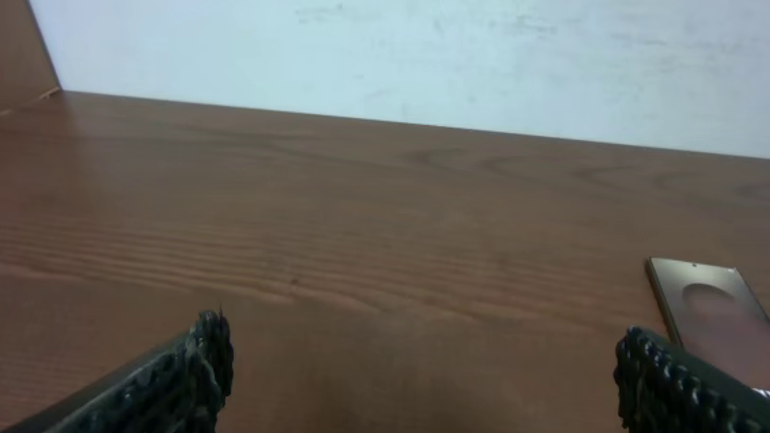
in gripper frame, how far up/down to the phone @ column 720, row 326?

Down: 15.6 centimeters.

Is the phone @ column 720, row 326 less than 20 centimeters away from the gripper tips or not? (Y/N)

N.

